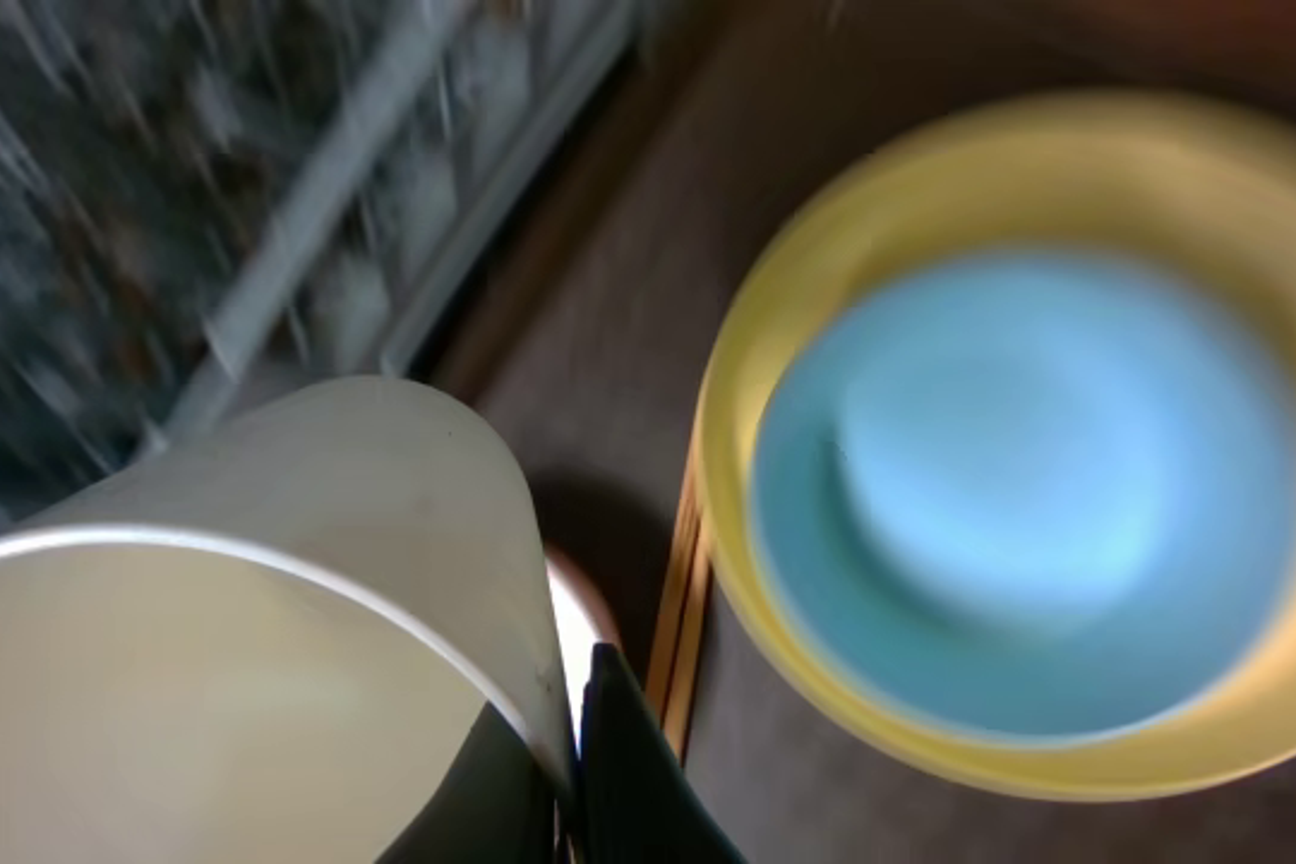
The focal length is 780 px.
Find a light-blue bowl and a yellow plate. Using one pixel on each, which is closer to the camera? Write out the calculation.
Light-blue bowl: at (1030, 490), depth ~ 22.8 cm
Yellow plate: at (1170, 178), depth ~ 20.8 cm
Comparison: 20.8 < 22.8
Answer: yellow plate
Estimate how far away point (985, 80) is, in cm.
23.4
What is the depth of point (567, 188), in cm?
27.3
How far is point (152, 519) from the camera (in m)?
0.071
